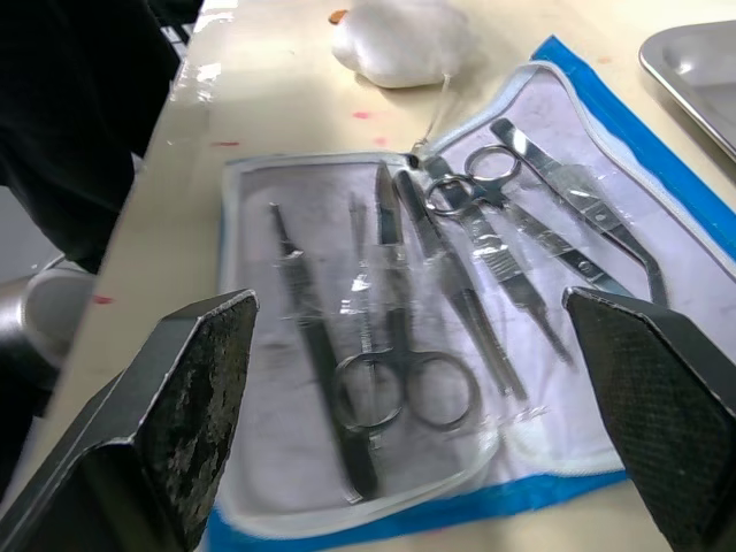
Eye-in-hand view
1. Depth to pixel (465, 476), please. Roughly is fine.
Roughly 13 centimeters.
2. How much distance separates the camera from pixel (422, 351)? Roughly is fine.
Roughly 16 centimeters.
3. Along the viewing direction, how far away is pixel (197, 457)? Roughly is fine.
Roughly 7 centimeters.
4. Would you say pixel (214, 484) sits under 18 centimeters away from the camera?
Yes.
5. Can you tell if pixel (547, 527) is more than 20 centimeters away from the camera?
No.
